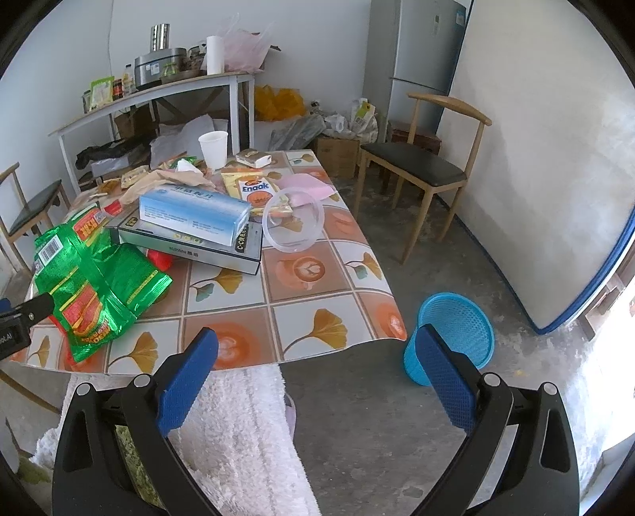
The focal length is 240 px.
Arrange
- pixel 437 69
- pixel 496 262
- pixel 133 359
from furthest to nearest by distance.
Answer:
pixel 437 69 > pixel 496 262 > pixel 133 359

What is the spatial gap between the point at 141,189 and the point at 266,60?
2.125m

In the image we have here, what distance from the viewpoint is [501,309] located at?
2.866 ft

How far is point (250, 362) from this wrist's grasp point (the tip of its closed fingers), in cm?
11.8

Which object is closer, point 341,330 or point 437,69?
point 341,330

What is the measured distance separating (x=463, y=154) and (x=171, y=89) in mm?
1624

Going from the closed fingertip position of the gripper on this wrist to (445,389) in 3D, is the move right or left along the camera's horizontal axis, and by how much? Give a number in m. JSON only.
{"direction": "right", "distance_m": 0.048}

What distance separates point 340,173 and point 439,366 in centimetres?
168.6

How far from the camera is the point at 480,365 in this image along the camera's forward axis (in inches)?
18.74

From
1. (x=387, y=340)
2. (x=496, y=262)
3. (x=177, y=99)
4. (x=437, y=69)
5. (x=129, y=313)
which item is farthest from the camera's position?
(x=177, y=99)

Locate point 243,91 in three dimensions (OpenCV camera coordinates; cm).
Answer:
(-45.7, -109.9, 123.9)

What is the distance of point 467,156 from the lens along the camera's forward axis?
1192 millimetres

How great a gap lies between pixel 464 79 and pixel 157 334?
1.923 meters

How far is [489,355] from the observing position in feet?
1.616

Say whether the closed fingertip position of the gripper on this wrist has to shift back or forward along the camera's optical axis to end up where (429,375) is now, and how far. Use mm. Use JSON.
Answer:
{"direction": "back", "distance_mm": 40}

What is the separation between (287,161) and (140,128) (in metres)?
1.761

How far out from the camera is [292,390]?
0.636 m

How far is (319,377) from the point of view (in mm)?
669

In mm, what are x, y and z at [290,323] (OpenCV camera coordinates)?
(-25, 63, 248)

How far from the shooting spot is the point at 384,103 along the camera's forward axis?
1.486 m

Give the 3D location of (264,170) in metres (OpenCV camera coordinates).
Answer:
(-0.117, -0.215, 0.537)

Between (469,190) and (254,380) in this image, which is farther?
(469,190)

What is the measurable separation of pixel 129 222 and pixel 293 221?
24.5 centimetres

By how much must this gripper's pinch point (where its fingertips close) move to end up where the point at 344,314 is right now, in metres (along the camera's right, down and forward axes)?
(0.031, 0.019, 0.131)

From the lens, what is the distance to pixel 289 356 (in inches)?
8.69

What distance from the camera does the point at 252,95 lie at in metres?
1.208
